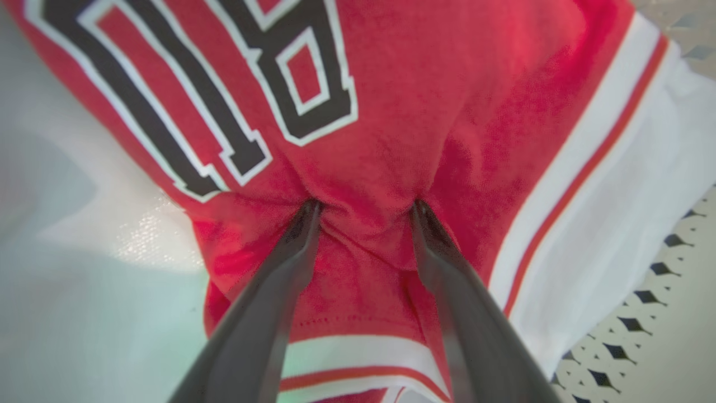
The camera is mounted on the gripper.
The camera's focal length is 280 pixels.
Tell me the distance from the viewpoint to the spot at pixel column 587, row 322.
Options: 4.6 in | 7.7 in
4.6 in
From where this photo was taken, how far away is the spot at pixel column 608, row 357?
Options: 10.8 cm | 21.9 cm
10.8 cm
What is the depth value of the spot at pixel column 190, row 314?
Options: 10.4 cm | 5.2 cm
10.4 cm
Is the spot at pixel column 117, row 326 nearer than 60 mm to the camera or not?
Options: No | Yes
No
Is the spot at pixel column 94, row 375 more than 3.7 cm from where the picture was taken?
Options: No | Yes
Yes
